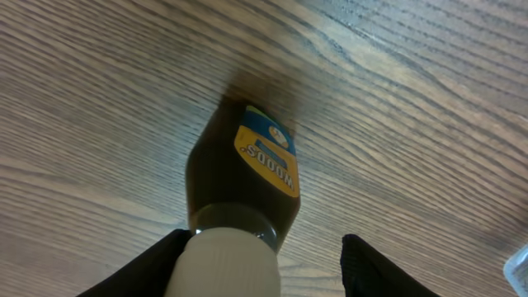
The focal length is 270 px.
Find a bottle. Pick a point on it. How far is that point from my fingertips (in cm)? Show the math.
Where the fingertips would meet: pixel (262, 244), depth ≈ 9.5 cm
Bottle: pixel (241, 174), depth ≈ 9.7 cm
Ahead = object depth − fingertip depth = 9.7 − 9.5 = 0.2 cm
Right of the fingertips ≈ -0.8 cm
Down from the fingertips ≈ -2.5 cm
Total distance = √(ahead² + right² + down²) = √(0.2² + (-0.8)² + (-2.5)²) = 2.6 cm
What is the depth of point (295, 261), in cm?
21.3
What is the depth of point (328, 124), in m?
0.16
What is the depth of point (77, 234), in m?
0.21
